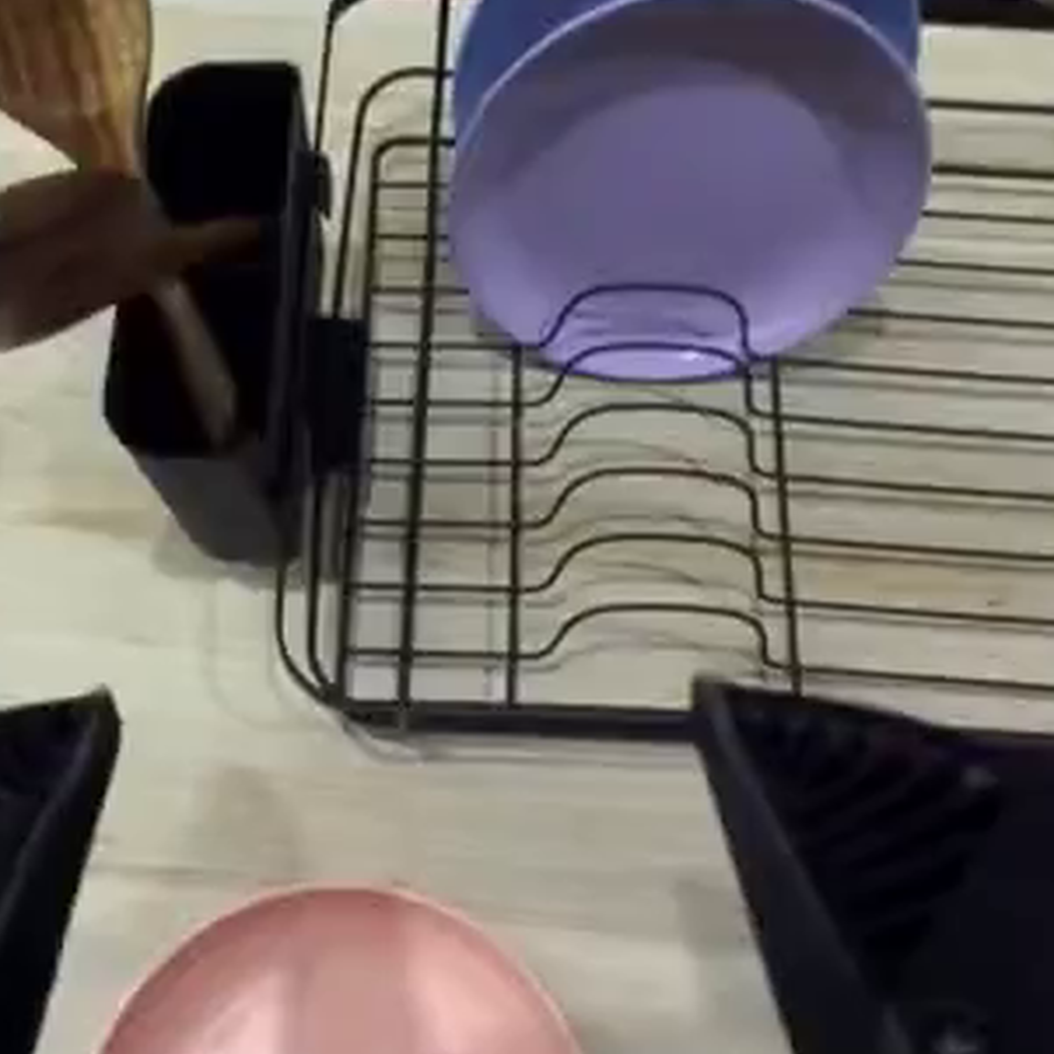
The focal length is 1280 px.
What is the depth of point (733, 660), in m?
0.501
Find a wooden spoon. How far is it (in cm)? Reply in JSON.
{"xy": [64, 243], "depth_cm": 31.1}
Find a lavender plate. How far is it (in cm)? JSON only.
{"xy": [695, 155], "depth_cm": 47.3}
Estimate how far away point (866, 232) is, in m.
0.487
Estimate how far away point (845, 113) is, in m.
0.453
